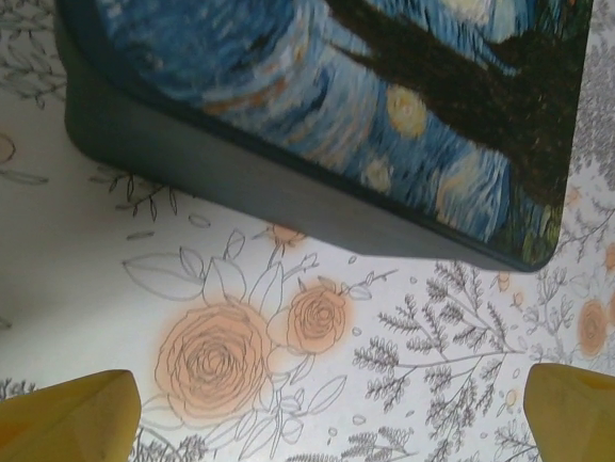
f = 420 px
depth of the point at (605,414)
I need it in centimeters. 6.6 cm
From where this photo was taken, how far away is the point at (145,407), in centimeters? 13.0 cm
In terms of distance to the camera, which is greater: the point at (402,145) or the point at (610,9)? the point at (610,9)
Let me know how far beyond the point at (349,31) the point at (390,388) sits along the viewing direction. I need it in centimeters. 10.3 cm
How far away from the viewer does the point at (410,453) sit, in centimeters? 18.6 cm
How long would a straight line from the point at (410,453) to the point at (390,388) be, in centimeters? 3.4 cm
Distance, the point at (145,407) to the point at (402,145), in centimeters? 11.0 cm
